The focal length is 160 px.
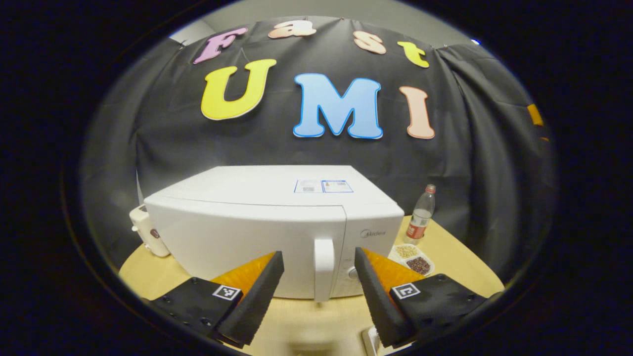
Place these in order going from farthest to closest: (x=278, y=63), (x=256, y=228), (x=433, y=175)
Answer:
(x=433, y=175)
(x=278, y=63)
(x=256, y=228)

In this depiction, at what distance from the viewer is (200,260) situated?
0.629 feet

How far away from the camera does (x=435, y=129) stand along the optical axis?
0.584m

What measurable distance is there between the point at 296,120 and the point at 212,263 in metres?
0.556

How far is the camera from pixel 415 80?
53.7 cm

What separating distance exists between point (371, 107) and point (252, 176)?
0.541m

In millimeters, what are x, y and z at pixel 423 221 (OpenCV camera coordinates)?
(326, 144, 392)

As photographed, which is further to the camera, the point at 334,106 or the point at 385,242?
the point at 334,106

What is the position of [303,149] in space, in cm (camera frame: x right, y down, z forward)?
(-5.2, -13.2, 57.0)

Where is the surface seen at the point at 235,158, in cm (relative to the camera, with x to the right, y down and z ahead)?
(-31.5, -9.6, 54.4)

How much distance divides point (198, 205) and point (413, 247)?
1.906 ft

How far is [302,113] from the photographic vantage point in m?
0.540

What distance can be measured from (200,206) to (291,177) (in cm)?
18.5

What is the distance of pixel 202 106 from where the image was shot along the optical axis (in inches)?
18.20

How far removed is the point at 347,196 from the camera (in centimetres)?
22.4

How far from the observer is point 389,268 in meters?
0.097

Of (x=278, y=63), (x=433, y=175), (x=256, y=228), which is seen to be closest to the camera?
(x=256, y=228)

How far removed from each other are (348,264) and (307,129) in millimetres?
508

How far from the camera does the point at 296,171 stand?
36.8 cm

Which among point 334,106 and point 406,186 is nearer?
point 334,106

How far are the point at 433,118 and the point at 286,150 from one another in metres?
0.730

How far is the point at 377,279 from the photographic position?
8.4 cm

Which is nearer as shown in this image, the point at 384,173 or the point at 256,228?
the point at 256,228
